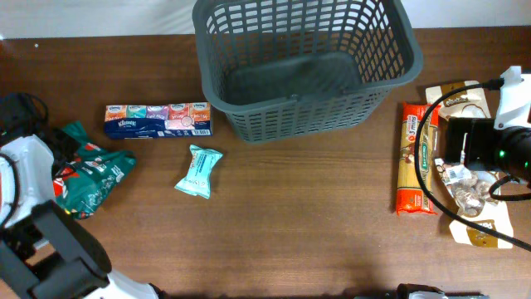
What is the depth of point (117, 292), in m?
0.559
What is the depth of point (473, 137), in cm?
48.7
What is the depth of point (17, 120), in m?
0.654
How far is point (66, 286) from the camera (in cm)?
47.3
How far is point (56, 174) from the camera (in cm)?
76.9
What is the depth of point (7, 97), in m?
0.654
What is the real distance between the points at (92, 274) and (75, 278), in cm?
2.0
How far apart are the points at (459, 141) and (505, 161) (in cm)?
7.9
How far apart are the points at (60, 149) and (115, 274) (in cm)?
28.4
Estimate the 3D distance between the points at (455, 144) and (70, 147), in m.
0.715
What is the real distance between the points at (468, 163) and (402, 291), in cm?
32.5
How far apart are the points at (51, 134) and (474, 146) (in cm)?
65.3
